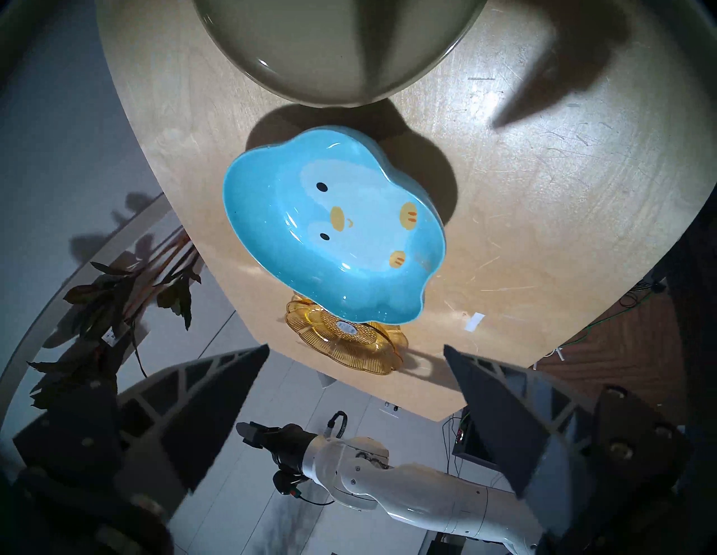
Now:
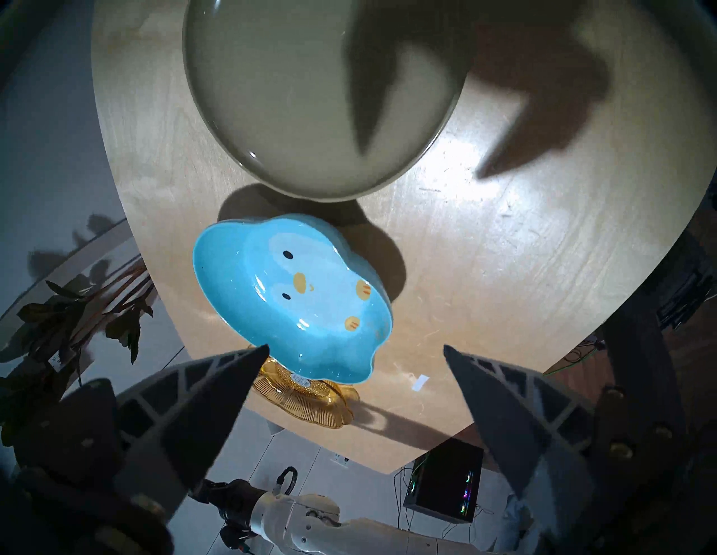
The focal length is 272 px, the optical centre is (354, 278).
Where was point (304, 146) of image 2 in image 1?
[326, 48]
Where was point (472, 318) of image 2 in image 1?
[537, 239]
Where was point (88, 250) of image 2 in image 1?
[130, 228]
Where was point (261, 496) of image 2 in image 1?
[312, 440]
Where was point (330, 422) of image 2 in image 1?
[378, 369]
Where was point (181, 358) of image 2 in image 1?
[232, 322]
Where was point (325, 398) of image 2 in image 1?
[372, 345]
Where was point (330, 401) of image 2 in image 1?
[377, 347]
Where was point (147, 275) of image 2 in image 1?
[190, 243]
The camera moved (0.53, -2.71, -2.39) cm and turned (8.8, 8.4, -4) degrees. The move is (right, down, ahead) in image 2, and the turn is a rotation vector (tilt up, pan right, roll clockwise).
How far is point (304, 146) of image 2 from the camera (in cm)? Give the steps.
Match in image 1: (326, 48)
Lens distortion: too large to triangulate
Depth ≈ 20.2 cm
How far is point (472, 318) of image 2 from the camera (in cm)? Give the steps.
Match in image 1: (537, 239)
Lens distortion: too large to triangulate
Depth ≈ 25.8 cm
